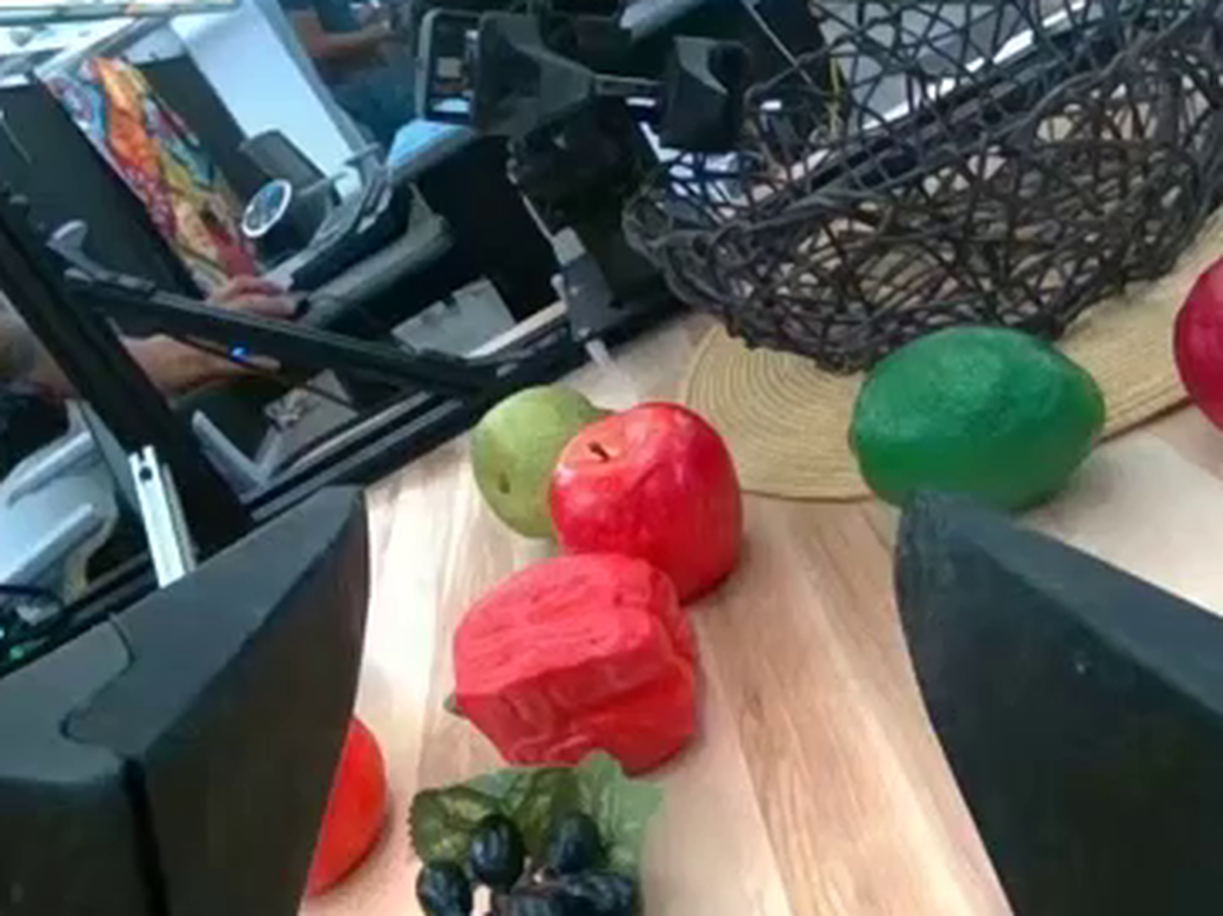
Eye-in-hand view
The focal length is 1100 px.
**Question:** Not the length, the width: how wide is the pepper @ (x=572, y=647)? In centimetres, please. A rough figure will do.
**Answer:** 8

**Question:** Looking at this photo, is the pepper @ (x=572, y=647) or the red apple @ (x=646, y=491) farther from where the picture was taken?
**Answer:** red apple

**Question:** Quick check: how far is the pepper @ (x=572, y=647) from the red apple @ (x=646, y=491)? In centimetres, please. A rough figure will do.
**Answer:** 7

